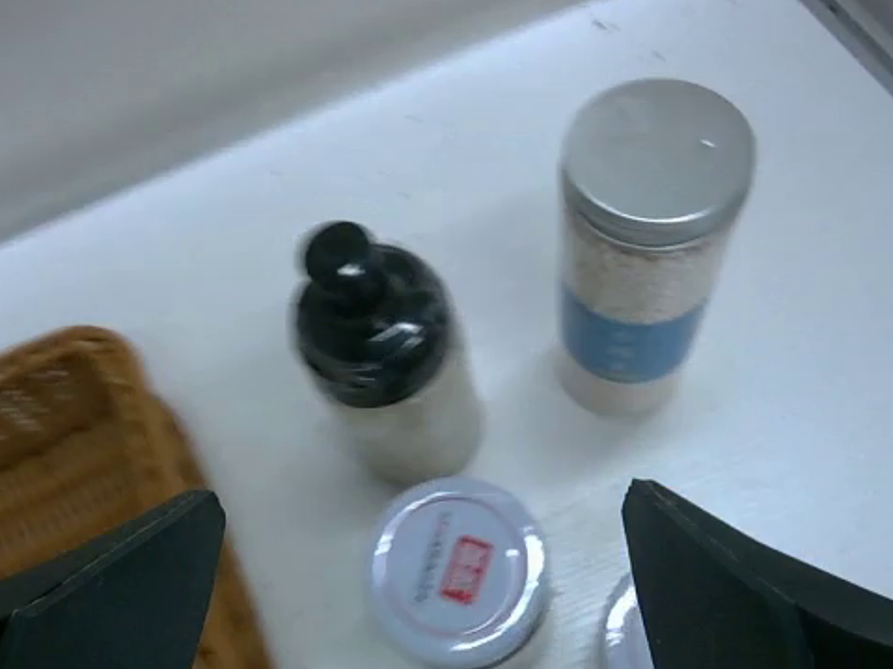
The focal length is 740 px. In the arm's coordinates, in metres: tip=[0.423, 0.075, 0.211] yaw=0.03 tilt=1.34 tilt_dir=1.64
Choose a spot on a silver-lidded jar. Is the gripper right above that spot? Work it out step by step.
Silver-lidded jar: pixel (659, 153)
Spot straight below the gripper: (482, 600)
Offset right in the picture ≈ 0.068 m
Offset up in the picture ≈ 0.122 m
Picture right, in the arm's axes = (cos(yaw), sin(yaw)) = (cos(0.03), sin(0.03)) = (1.000, 0.030)
Picture up, in the arm's axes = (-sin(yaw), cos(yaw)) = (-0.030, 1.000)
Move = offset right × picture right + offset up × picture up = 0.068 × (1.000, 0.030) + 0.122 × (-0.030, 1.000) = (0.064, 0.124) m
Target = tip + move = (0.423, 0.075) + (0.064, 0.124) = (0.487, 0.199) m
Length of the move = √(0.064² + 0.124²) = 0.140 m
Lined up (within 0.02 m)? 0.140 ≥ 0.02, so no
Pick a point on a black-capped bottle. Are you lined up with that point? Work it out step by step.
Black-capped bottle: pixel (381, 349)
Spot straight below the gripper: (482, 600)
Offset right in the picture ≈ -0.029 m
Offset up in the picture ≈ 0.081 m
Picture right, in the arm's axes = (cos(yaw), sin(yaw)) = (cos(0.03), sin(0.03)) = (1.000, 0.030)
Picture up, in the arm's axes = (-sin(yaw), cos(yaw)) = (-0.030, 1.000)
Move = offset right × picture right + offset up × picture up = -0.029 × (1.000, 0.030) + 0.081 × (-0.030, 1.000) = (-0.031, 0.080) m
Target = tip + move = (0.423, 0.075) + (-0.031, 0.080) = (0.392, 0.155) m
Length of the move = √((-0.031)² + 0.080²) = 0.086 m
Lined up (within 0.02 m)? 0.086 ≥ 0.02, so no
